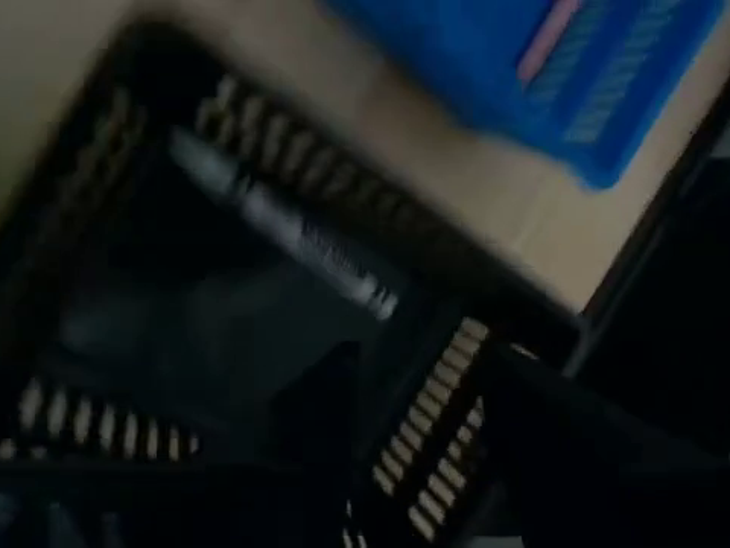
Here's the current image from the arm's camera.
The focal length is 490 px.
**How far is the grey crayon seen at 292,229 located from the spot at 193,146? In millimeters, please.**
About 39 mm, straight-line.

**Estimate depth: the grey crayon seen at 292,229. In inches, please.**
It's about 6.5 in away.

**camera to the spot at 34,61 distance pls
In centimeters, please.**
It's about 12.9 cm away.

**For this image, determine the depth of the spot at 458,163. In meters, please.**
The camera is 0.188 m from the spot at 458,163.

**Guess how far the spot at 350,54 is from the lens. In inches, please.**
The camera is 6.4 in from the spot at 350,54.

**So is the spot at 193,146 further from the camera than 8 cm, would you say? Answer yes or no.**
Yes.

